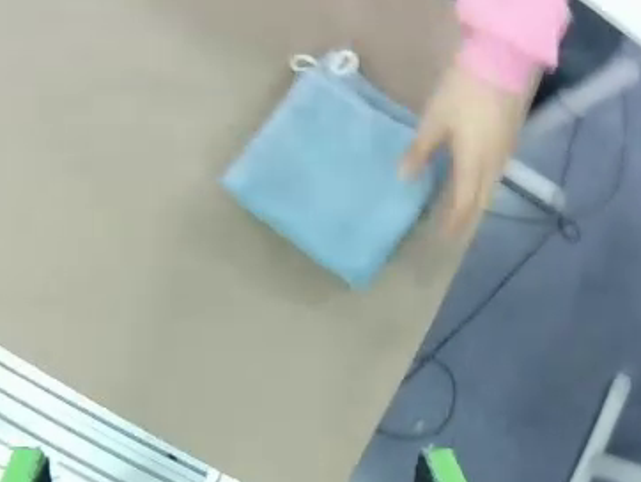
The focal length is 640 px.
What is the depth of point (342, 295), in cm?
66.3
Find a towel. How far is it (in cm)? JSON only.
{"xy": [314, 176], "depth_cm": 62.6}
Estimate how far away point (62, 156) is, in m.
0.656
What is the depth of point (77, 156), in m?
0.656
